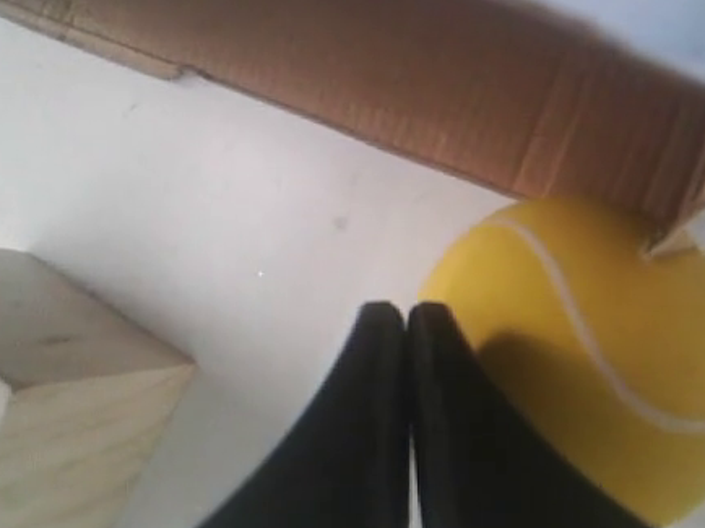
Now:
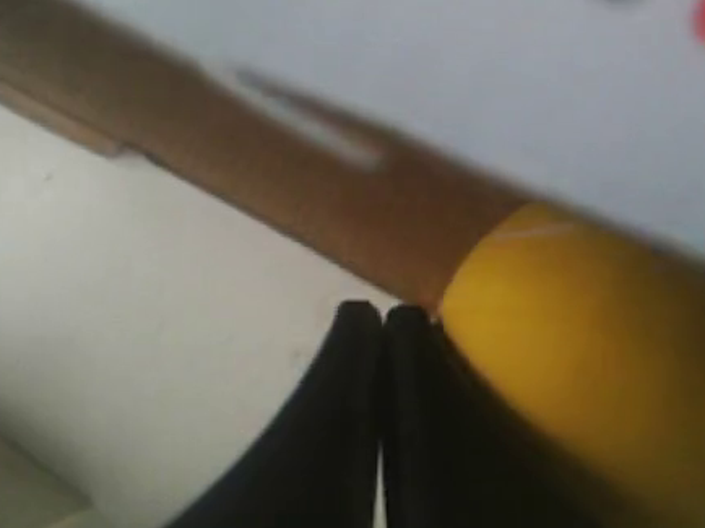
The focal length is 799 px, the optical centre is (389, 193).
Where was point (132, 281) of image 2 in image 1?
[206, 181]
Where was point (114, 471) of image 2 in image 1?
[209, 335]
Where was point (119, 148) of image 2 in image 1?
[179, 71]
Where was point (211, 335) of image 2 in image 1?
[273, 216]
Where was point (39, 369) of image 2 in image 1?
[144, 261]
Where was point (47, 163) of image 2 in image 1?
[130, 94]
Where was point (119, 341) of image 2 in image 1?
[201, 231]
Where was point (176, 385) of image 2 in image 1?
[249, 261]
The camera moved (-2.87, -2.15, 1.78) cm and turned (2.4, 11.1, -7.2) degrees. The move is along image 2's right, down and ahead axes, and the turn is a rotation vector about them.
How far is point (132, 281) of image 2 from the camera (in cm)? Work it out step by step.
In image 1: (206, 181)
Lens distortion: small
With the camera's turn undone = (206, 181) rotated by (-2.4, -11.1, 7.2) degrees = (35, 180)
Disparity in y = 180 − 281 = -101 px
Pixels from centre = 180 − 193 = -13 px
Depth = (focal length × move down − pixels from centre × move ahead) ÷ disparity = (799 × (-2.15) − (-13) × 1.78) ÷ (-101) = (-1717.85 − (-23.14)) ÷ (-101) = -1694.71 ÷ (-101) = 16.8 cm
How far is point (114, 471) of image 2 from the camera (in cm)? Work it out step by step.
In image 1: (209, 335)
Lens distortion: small
With the camera's turn undone = (209, 335) rotated by (-2.4, -11.1, 7.2) degrees = (14, 345)
Disparity in y = 345 − 471 = -126 px
Pixels from centre = 345 − 193 = 152 px
Depth = (focal length × move down − pixels from centre × move ahead) ÷ disparity = (799 × (-2.15) − 152 × 1.78) ÷ (-126) = (-1717.85 − 270.56) ÷ (-126) = -1988.41 ÷ (-126) = 15.8 cm
